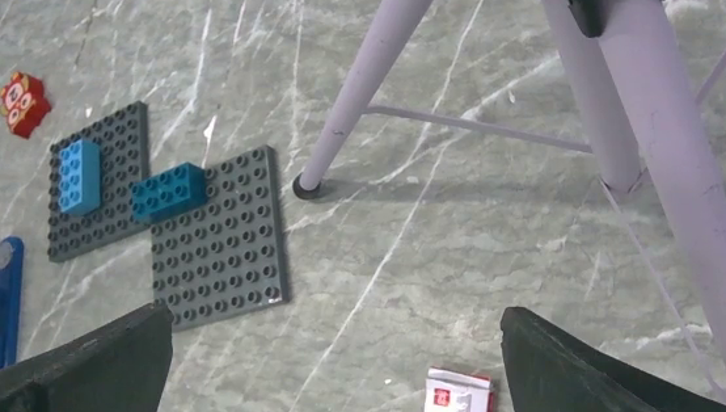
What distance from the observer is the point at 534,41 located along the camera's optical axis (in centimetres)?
38.4

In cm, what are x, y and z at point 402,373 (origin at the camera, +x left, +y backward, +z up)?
(-2.6, -36.4, -10.9)

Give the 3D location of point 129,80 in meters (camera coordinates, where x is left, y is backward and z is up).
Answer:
(0.234, -0.573, 0.124)

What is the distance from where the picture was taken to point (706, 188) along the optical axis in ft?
0.429

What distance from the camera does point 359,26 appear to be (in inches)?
17.91

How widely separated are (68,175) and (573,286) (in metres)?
0.450

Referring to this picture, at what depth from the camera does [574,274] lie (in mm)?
332

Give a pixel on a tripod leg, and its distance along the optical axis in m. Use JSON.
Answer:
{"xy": [695, 221], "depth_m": 0.135}

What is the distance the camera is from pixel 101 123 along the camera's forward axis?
1.845 feet

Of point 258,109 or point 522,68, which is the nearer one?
point 522,68

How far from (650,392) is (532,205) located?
280mm

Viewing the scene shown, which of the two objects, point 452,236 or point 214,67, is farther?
point 214,67

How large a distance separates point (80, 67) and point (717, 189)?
25.11 inches

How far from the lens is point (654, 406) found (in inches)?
3.07

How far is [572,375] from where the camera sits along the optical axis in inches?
3.81

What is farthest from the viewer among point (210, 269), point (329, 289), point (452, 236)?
point (210, 269)

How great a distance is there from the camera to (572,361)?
98 millimetres

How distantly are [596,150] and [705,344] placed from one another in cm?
13.2
